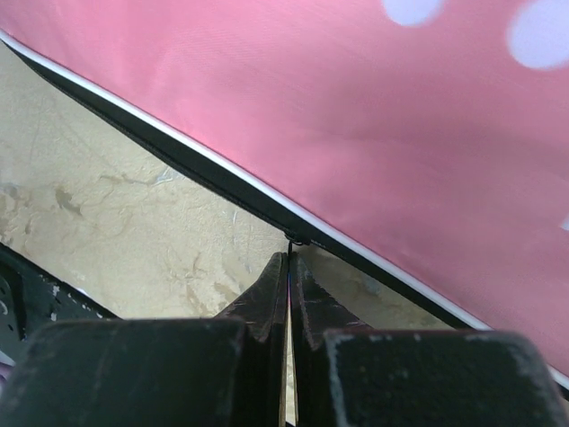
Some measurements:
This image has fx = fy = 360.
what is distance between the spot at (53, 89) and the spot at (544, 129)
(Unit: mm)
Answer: 216 mm
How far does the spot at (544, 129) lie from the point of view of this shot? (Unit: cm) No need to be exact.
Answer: 10 cm
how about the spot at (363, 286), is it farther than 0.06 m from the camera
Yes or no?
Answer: yes
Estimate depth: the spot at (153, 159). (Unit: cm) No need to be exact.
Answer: 17 cm
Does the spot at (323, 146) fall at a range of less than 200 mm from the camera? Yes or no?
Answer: yes
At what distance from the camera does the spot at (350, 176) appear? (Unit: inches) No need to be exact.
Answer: 5 in
